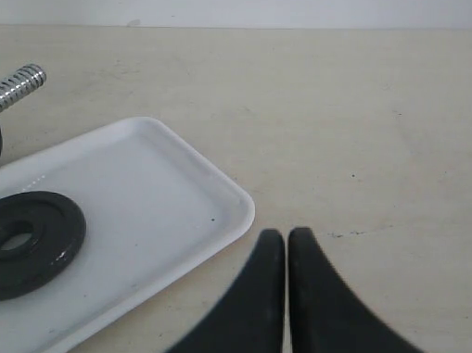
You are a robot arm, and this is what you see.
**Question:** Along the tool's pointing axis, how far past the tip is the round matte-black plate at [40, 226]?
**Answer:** Roughly 179 mm.

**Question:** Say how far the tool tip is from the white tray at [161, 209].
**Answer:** Roughly 266 mm.

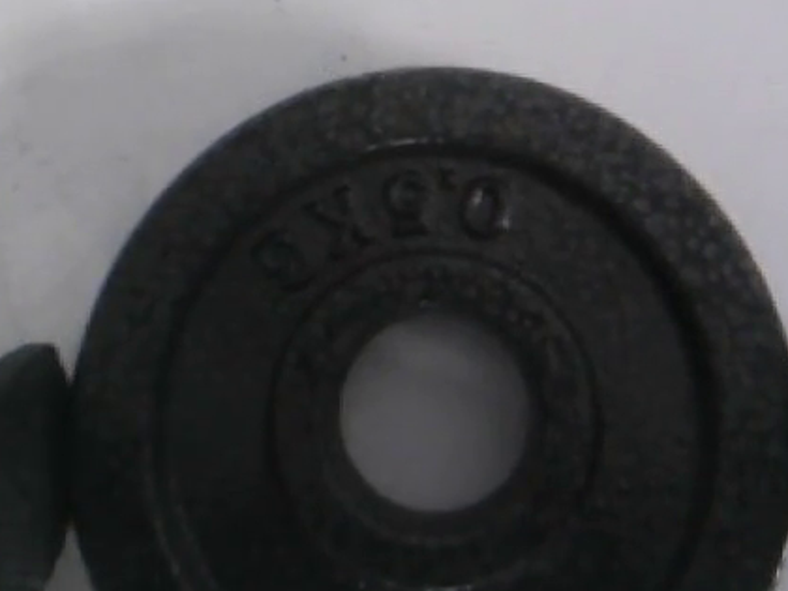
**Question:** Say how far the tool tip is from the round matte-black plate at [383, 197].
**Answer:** Roughly 32 mm.

